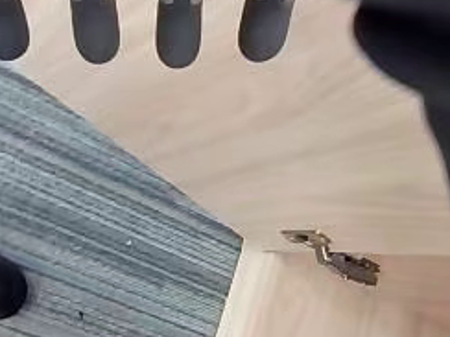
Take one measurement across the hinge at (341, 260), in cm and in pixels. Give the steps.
Actual span: about 10.2 cm
Edges: (288, 231), (377, 280)
Span in the image = sqrt((377 - 288)^2 + (280 - 231)^2) = 102 px
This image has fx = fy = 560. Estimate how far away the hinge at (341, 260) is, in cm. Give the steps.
Depth = focal length * actual span / span in the image = 560 * 10.2 / 102 = 56.0 cm
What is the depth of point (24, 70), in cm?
55.8
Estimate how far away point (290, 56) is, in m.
0.32
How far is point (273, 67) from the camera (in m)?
0.33
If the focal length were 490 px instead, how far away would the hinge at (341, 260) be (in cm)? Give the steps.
Depth = focal length * actual span / span in the image = 490 * 10.2 / 102 = 49.0 cm
